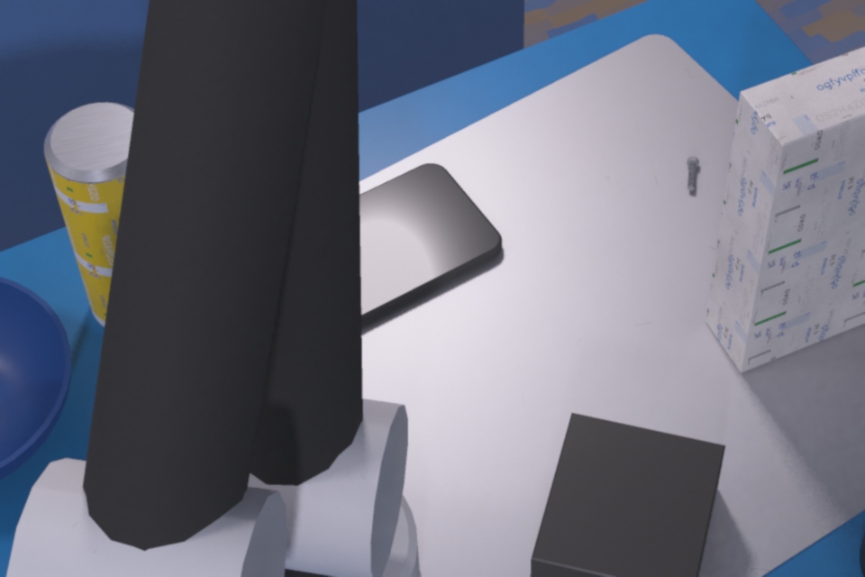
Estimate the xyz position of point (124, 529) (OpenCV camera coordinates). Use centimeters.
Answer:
(-11.3, 8.8, 65.1)

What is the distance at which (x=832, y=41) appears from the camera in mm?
1988

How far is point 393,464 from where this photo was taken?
0.792 metres

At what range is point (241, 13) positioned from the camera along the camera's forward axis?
59.2cm

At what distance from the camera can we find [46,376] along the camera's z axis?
0.932 meters

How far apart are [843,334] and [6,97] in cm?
66.2

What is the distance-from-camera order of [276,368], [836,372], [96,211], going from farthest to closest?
[836,372]
[96,211]
[276,368]

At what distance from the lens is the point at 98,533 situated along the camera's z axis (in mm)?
655

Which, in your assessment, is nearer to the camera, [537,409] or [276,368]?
[276,368]

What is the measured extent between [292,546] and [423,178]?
1.009 feet

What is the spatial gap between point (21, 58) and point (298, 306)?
66.2 centimetres

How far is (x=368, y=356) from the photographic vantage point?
95.2cm

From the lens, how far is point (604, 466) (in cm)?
85.8

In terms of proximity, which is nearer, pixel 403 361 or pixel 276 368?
pixel 276 368

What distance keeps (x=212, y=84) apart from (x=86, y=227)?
12.19 inches

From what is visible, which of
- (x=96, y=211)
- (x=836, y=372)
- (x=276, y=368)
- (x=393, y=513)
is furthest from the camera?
(x=836, y=372)

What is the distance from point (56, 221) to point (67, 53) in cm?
17.3

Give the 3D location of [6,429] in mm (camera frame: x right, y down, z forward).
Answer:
(-222, 73, 926)

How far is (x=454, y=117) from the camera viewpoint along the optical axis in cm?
105.7

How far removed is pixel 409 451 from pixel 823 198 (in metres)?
0.244

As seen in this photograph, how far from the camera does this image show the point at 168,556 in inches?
25.56

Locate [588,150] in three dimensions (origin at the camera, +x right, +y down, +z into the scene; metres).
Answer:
(0.091, -0.081, 1.037)

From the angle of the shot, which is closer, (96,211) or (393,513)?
(393,513)
